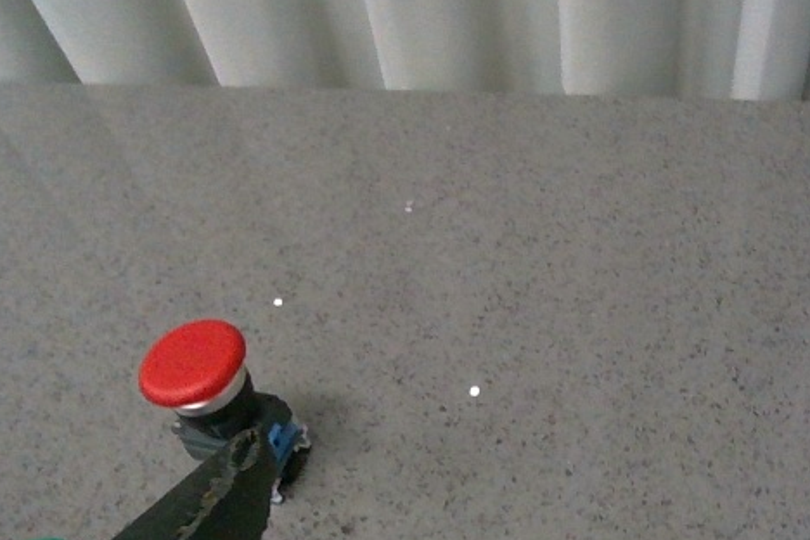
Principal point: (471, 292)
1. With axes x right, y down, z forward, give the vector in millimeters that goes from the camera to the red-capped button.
-98, 24, 244
